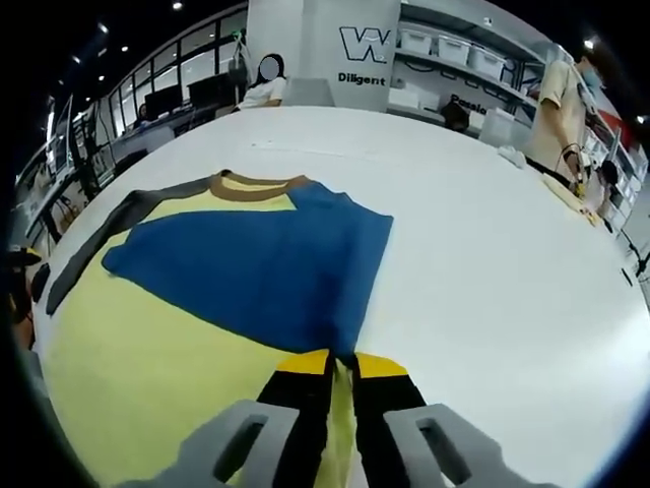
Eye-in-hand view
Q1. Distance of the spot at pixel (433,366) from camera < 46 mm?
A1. no

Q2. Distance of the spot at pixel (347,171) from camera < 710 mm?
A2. yes

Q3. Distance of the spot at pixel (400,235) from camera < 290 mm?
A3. yes

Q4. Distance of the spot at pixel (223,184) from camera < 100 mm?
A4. no

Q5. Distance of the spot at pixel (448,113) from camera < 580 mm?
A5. no

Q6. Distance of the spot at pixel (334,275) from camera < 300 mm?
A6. yes

